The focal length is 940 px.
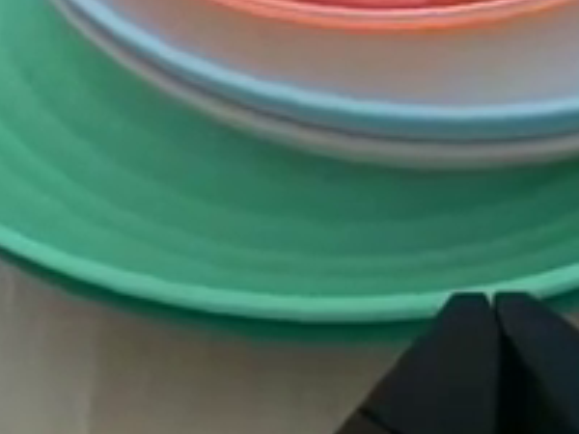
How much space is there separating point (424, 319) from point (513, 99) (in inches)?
1.64

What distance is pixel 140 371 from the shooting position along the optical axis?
0.19 metres

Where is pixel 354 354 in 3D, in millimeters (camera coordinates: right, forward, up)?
(13, 187, -27)

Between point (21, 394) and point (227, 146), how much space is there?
63mm

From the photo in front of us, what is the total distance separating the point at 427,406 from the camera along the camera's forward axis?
0.245 feet

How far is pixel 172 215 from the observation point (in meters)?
0.19

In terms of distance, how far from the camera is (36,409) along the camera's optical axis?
0.624 feet

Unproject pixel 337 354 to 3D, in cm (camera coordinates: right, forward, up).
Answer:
(1.0, 18.8, -2.7)

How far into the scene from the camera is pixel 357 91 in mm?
164

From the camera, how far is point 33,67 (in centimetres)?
21.0

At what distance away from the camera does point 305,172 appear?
19.1 cm

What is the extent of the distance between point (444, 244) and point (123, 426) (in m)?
0.07

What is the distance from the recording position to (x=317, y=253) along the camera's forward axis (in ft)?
0.59

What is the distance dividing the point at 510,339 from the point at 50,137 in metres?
0.13

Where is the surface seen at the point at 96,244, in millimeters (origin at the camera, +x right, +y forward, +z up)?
(-35, 181, -5)

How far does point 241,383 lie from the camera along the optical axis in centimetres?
18.7
